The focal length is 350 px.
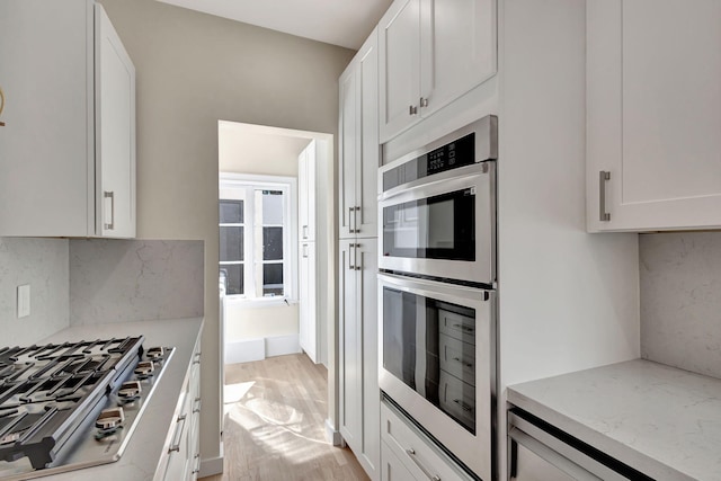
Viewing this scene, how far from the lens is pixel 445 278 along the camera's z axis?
1240mm

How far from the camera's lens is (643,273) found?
1296mm

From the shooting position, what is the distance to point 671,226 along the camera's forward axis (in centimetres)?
98

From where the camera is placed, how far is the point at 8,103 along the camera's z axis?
1.18m

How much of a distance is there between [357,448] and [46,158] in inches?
79.2

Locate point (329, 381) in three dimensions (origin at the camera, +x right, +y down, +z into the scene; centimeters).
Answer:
(-22, 98, 246)

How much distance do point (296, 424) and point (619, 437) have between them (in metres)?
2.30

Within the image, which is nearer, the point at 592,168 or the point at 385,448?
the point at 592,168

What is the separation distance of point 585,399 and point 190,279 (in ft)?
6.44

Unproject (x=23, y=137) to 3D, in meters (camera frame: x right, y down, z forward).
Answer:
(-1.13, -0.34, 1.18)

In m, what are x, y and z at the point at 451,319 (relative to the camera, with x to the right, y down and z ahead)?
(0.31, 0.27, 1.21)

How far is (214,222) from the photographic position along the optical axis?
2.11m

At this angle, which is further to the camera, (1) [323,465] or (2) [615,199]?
(1) [323,465]

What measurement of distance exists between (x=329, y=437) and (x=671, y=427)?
6.66 feet

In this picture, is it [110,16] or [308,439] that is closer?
[110,16]

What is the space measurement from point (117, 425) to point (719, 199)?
1.54 metres

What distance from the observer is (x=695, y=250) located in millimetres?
1173

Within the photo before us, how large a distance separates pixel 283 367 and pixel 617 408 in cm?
333

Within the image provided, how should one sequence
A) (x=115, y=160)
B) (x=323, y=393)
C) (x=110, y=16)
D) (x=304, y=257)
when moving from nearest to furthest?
(x=115, y=160) < (x=110, y=16) < (x=323, y=393) < (x=304, y=257)

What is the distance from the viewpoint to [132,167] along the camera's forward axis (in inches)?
71.9

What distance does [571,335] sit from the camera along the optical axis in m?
1.14

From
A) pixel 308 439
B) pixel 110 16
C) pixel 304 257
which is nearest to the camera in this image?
pixel 110 16

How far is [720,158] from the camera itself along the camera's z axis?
2.93 feet
